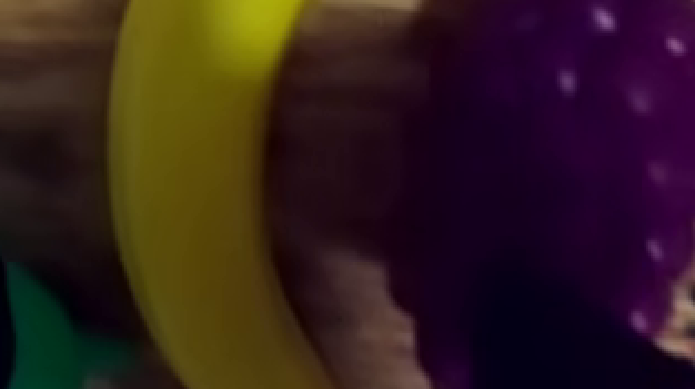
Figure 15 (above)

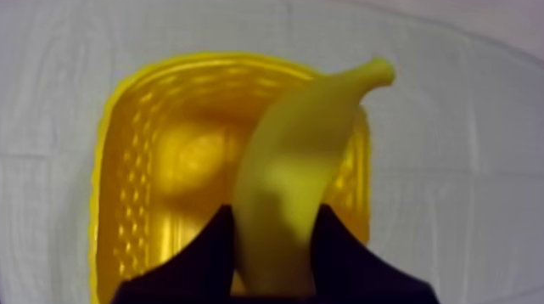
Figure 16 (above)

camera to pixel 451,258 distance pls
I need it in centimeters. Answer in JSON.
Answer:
{"value_cm": 32.6}
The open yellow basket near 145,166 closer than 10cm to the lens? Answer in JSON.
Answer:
{"value": false}
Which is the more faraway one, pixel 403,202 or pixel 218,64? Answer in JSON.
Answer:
{"value": "pixel 403,202"}
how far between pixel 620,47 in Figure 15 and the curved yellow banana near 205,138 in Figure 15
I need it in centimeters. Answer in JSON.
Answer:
{"value_cm": 7.6}
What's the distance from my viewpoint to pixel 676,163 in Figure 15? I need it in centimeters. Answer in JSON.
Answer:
{"value_cm": 14.8}
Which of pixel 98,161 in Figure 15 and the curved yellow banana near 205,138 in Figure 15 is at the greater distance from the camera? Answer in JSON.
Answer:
{"value": "pixel 98,161 in Figure 15"}
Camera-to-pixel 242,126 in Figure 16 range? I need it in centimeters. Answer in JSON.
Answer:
{"value_cm": 29.6}
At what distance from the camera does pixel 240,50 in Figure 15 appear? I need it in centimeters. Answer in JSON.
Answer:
{"value_cm": 15.3}
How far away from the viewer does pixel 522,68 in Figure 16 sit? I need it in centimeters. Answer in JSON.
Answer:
{"value_cm": 38.9}
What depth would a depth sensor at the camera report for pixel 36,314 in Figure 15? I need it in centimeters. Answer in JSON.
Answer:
{"value_cm": 17.4}
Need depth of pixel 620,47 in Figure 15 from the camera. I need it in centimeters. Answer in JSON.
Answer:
{"value_cm": 14.3}
